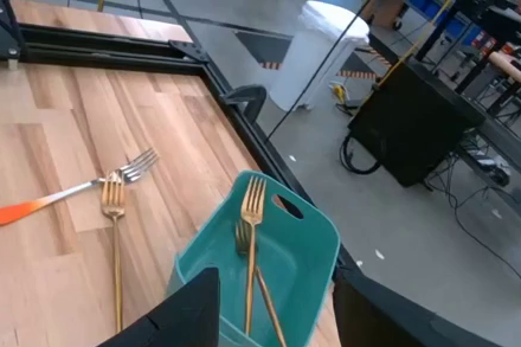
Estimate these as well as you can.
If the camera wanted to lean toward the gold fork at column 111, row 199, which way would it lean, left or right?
Left
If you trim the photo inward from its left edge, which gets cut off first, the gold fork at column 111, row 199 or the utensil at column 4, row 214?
The utensil
